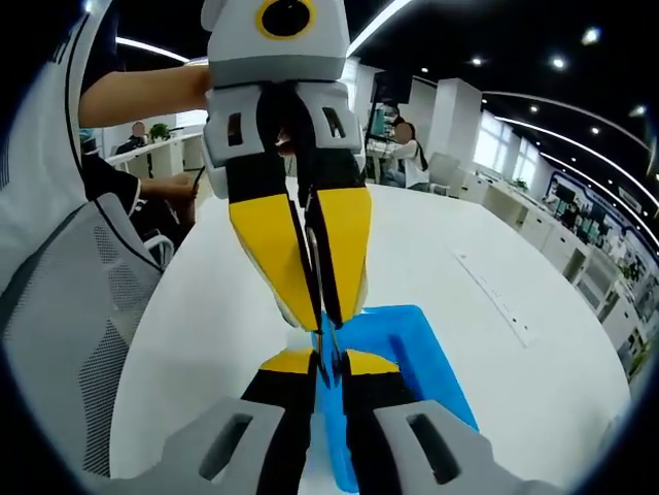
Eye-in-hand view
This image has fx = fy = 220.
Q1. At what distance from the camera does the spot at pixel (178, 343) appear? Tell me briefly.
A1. Estimated at 0.188 m.

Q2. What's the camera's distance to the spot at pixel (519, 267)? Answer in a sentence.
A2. I'd estimate 0.457 m.

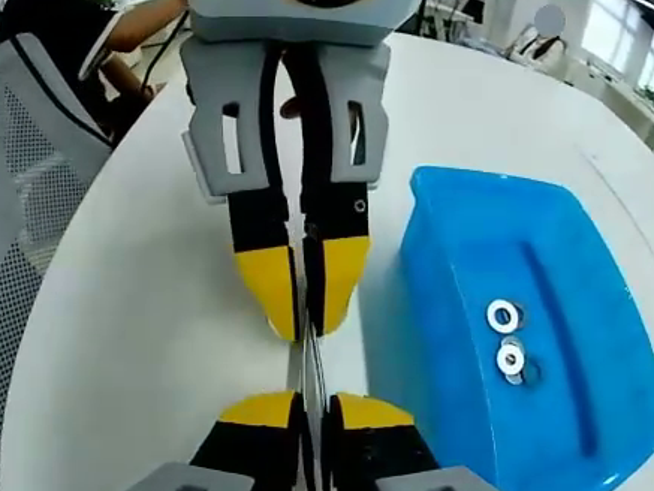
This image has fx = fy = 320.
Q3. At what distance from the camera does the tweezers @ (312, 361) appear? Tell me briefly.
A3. Estimated at 0.135 m.

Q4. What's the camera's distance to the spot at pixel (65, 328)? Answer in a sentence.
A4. I'd estimate 0.127 m.

